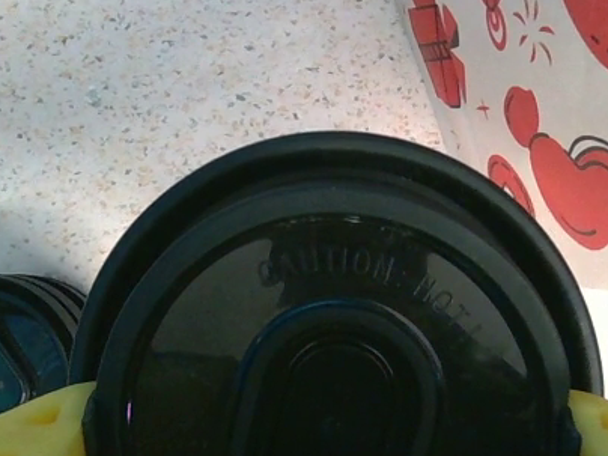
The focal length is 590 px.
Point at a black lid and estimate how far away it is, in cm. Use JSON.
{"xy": [336, 327], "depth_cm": 8.3}
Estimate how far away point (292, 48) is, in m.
0.304
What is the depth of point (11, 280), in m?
0.227
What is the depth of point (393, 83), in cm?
30.9
